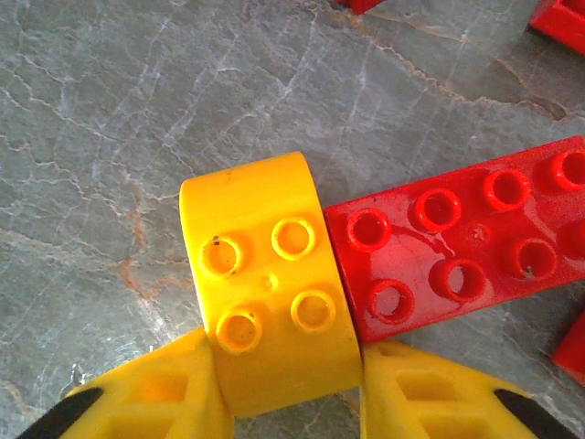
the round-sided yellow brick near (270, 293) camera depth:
7.8 cm
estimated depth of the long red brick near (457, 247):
8.0 cm
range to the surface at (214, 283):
7.9 cm
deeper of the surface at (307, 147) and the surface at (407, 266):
the surface at (307, 147)
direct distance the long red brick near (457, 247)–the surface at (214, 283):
5.5 cm
